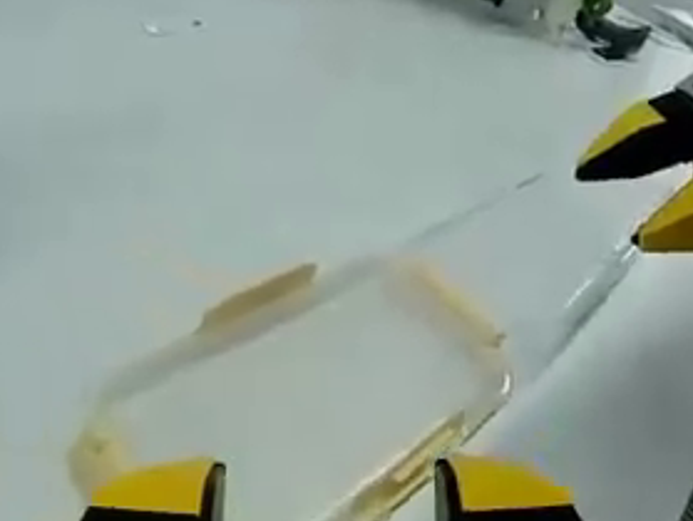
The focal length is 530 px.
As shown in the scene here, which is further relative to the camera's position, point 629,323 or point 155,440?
point 629,323

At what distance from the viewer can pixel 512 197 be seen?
1.242ft

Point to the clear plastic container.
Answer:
[296, 408]

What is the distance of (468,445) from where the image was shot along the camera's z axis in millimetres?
217

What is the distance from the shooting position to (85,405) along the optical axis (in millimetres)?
190

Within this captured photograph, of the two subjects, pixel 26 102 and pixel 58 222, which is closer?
pixel 58 222

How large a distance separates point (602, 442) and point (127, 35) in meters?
0.520

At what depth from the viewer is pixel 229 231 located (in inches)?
11.25

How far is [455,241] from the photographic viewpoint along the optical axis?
323mm

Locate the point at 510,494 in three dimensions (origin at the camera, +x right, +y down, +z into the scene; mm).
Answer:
(30, 44, 88)

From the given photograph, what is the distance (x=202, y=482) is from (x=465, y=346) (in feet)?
0.613

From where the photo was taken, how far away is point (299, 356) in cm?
23.5

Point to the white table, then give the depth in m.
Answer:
(73, 160), 0.301 m

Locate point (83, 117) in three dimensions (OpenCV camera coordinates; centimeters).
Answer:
(-19.2, -10.0, 33.8)

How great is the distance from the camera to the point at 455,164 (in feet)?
1.291

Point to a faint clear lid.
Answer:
(532,264)

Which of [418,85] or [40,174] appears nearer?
[40,174]

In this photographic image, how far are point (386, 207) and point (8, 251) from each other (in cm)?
22.7

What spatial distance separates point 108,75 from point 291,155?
7.32 inches

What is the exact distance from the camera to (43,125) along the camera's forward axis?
32.2cm
